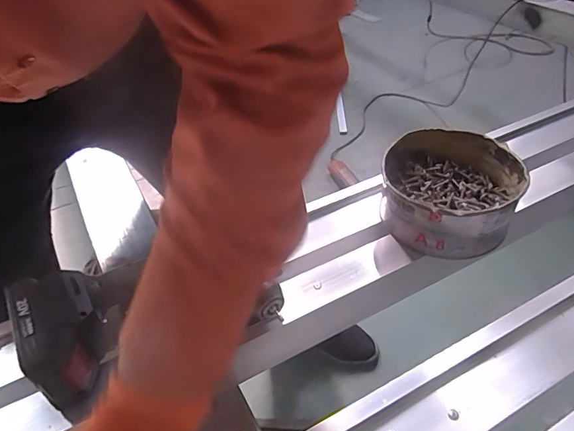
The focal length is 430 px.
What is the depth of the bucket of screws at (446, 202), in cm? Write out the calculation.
Opposite edges: (382, 186), (529, 186)
Actual size ≈ 18.3 cm
Size in the image = 529 - 382 = 147 px
Distance = focal length * actual size / size in the image = 430 * 18.3 / 147 = 53.5 cm
